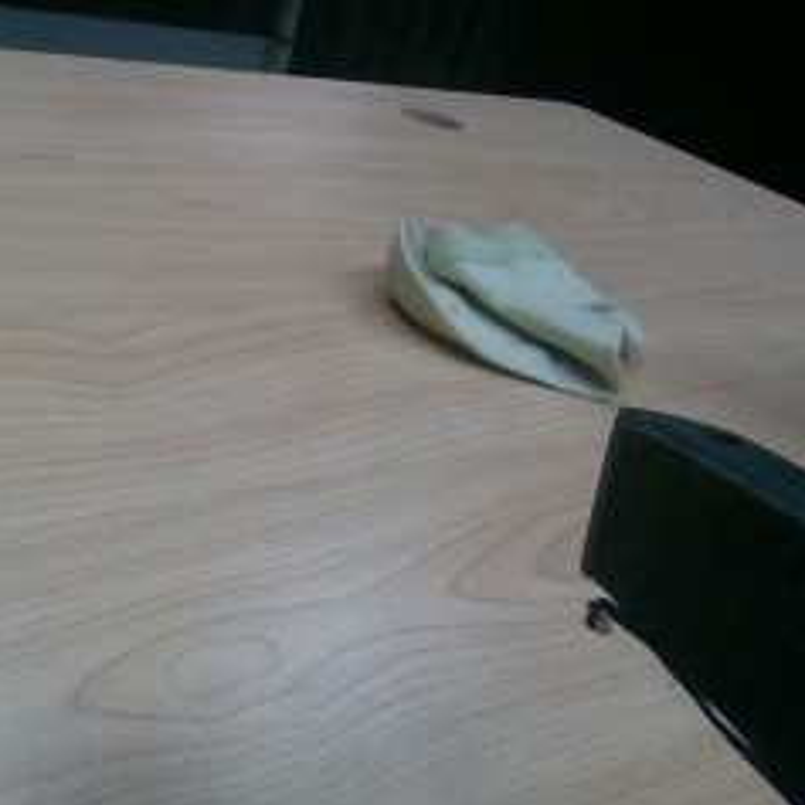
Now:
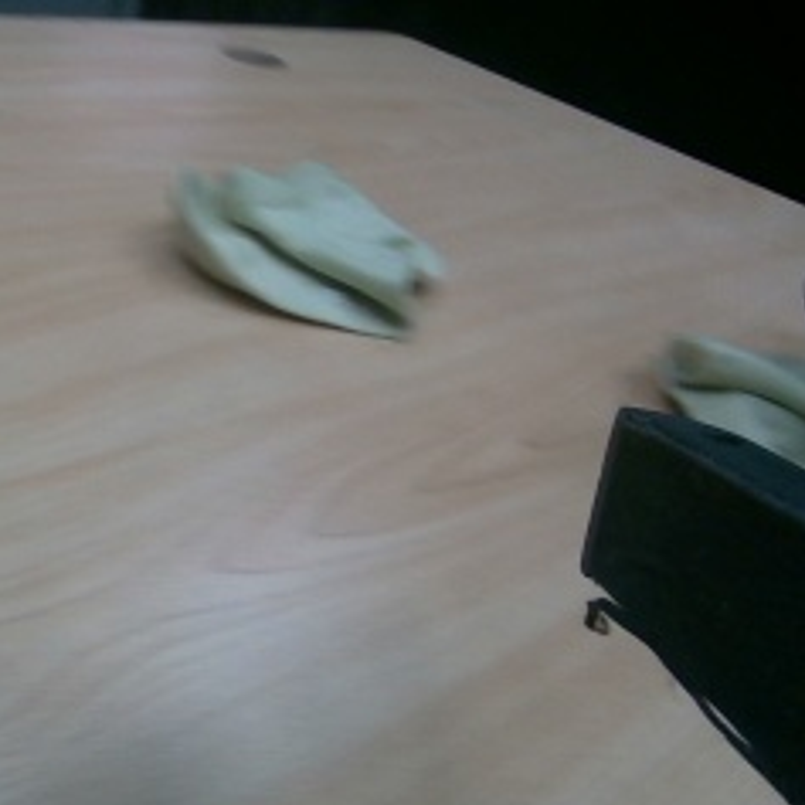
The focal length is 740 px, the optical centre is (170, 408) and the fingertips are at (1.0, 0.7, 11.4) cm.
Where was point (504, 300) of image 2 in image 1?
[708, 375]
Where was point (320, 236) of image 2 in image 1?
[526, 295]
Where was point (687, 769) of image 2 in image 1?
out of view
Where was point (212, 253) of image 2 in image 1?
[427, 302]
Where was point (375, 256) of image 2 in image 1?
[580, 319]
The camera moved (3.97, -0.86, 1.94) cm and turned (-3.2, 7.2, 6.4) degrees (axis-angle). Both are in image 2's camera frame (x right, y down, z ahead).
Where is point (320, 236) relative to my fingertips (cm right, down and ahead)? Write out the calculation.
In image 1: (526, 295)
Lens distortion: small
With the camera's turn undone = (526, 295) rotated by (3.2, -7.2, -6.4) degrees = (405, 226)
Parallax in x = 405 - 320 = 85 px
Pixels from centre = 405 - 170 = 235 px
Depth = (focal length * move right - pixels from centre * move ahead) / parallax = (740 * 3.97 - 235 * 1.94) / 85 = (2937.8 - 455.9) / 85 = 2481.9 / 85 = 29.2 cm
Right of the camera = (x - centre x) * depth / focal length = (320 - 170) * 29.2 / 740 = 5.9 cm
Down from the camera = (y - centre y) * depth / focal length = (236 - 408) * 29.2 / 740 = -6.8 cm
From the fingertips = (right, down, depth) - fingertips = (5.9, -6.8, 29.2) - (1.0, 0.7, 11.4) = (4.9, -7.5, 17.8) cm
Between the fingers? no
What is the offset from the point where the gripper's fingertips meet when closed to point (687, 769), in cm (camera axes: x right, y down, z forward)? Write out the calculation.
In image 1: out of view, so can't triangulate
Depth ≈ 15.0 cm
Right of the camera = (x - centre x) * depth / focal length = (687 - 170) * 15.0 / 740 = 10.5 cm
Down from the camera = (y - centre y) * depth / focal length = (769 - 408) * 15.0 / 740 = 7.3 cm
From the fingertips = (right, down, depth) - fingertips = (10.5, 7.3, 15.0) - (1.0, 0.7, 11.4) = (9.5, 6.6, 3.6) cm
Between the fingers? no
